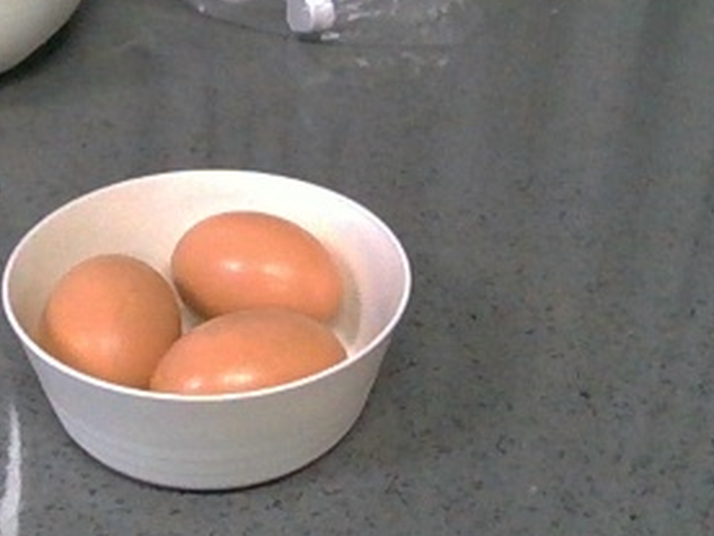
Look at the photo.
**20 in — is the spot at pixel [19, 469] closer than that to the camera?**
Yes

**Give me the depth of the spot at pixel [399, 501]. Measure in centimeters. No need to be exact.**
29 cm

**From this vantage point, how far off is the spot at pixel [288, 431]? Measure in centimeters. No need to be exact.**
28 cm

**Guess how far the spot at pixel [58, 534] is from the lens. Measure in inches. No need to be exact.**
11 in

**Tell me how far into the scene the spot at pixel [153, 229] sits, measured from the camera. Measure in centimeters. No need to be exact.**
34 cm

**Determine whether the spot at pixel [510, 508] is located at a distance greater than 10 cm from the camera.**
Yes

